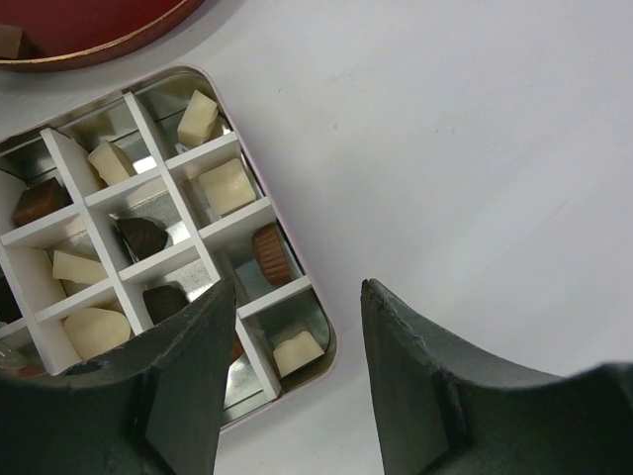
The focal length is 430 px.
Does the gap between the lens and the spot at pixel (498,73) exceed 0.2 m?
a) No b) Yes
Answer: b
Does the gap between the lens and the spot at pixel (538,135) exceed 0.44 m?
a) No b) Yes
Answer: a
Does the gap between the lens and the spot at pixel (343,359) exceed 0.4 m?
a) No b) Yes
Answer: a
